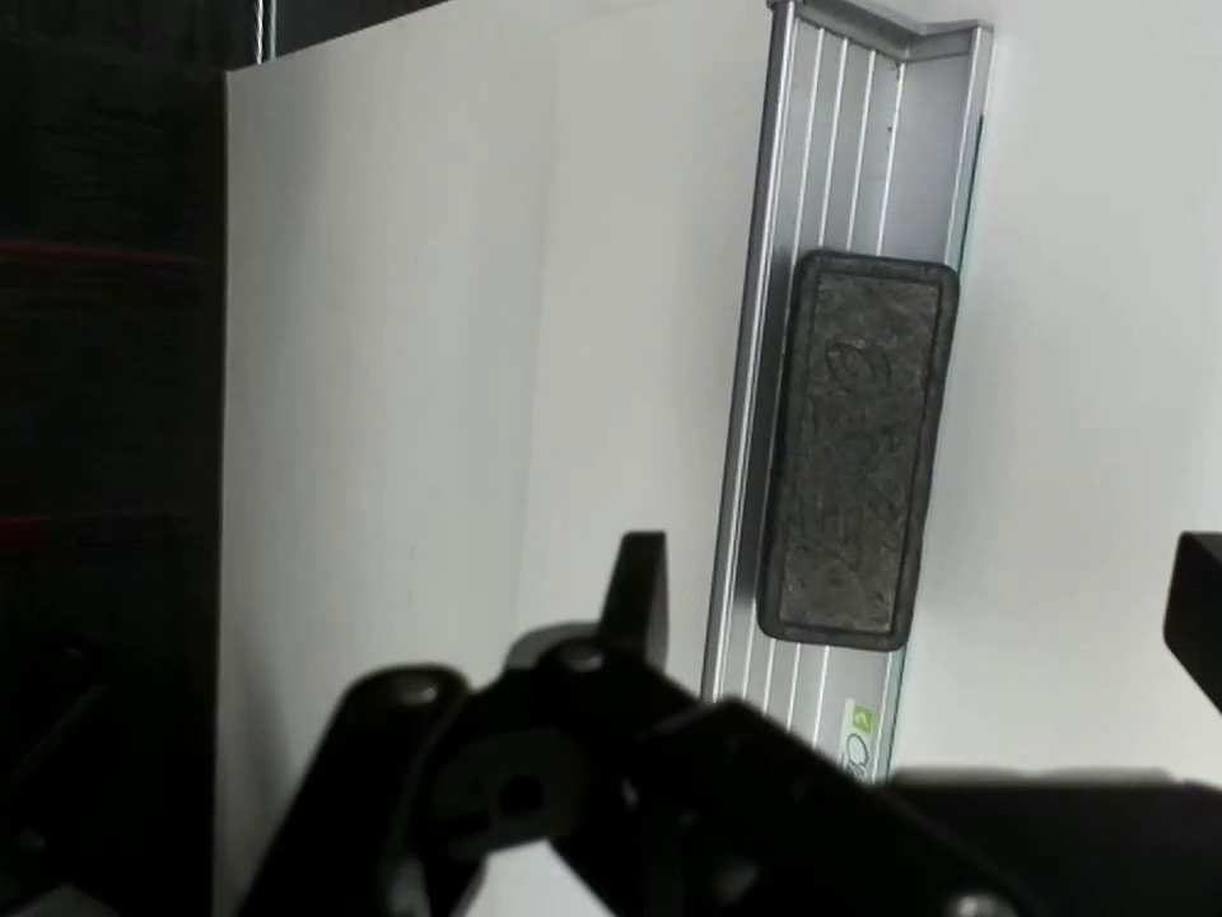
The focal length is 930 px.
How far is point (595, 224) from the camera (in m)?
0.474
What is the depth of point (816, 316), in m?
0.305
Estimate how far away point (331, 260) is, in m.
0.750
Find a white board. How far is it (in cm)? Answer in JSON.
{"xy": [1102, 383], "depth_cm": 31.4}
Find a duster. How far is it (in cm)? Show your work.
Location: (861, 451)
Edge pixels: (828, 644), (880, 258)
Size in the image = √((880 − 828)² + (644 − 258)²) = 389 px
True size ≈ 13.3 cm
Depth = focal length × true size ÷ size in the image = 930 × 13.3 ÷ 389 = 31.8 cm
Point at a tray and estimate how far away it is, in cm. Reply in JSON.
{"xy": [861, 180], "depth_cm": 33.5}
